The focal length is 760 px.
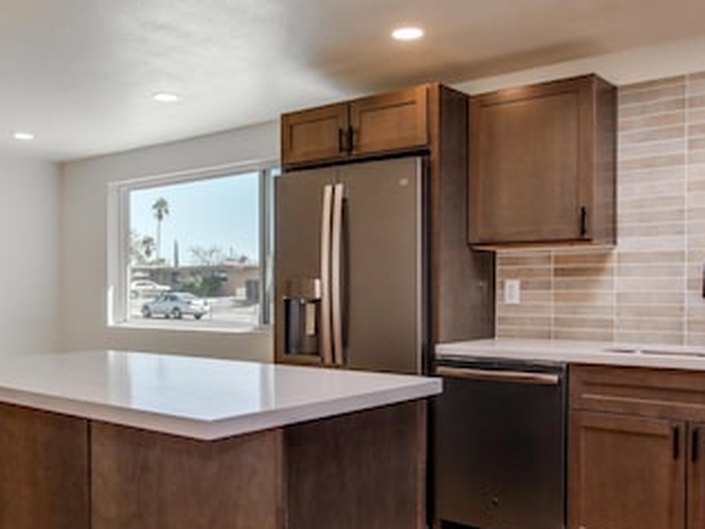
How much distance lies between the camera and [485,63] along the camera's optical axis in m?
3.92

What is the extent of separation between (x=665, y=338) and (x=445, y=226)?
43.0 inches

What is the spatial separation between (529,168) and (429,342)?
935 millimetres

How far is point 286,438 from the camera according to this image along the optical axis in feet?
5.65

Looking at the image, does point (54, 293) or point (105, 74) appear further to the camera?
point (54, 293)

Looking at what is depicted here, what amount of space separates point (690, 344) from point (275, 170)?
2.73 metres

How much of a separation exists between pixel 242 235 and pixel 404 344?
2.02 m

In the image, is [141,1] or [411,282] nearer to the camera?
[141,1]

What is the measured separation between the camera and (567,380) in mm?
3291

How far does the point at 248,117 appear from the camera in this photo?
496 cm

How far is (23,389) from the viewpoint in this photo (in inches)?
76.7

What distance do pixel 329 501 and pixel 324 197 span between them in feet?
7.42

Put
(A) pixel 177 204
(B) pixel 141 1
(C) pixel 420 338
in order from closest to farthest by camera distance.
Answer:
1. (B) pixel 141 1
2. (C) pixel 420 338
3. (A) pixel 177 204

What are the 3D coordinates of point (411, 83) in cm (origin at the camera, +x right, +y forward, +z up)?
(30, 424, 97)

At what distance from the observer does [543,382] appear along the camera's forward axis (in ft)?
10.9

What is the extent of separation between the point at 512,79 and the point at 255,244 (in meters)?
2.02

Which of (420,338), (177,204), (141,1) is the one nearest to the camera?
(141,1)

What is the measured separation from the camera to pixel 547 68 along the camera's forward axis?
3.99 m

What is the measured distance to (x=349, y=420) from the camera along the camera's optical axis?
1.93 metres

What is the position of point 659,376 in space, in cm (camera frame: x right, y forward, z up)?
(115, 309, -43)

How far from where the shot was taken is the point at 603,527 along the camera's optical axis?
3191 mm

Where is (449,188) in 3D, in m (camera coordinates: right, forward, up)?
(0.45, 3.77, 0.36)

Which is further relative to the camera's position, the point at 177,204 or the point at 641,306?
the point at 177,204
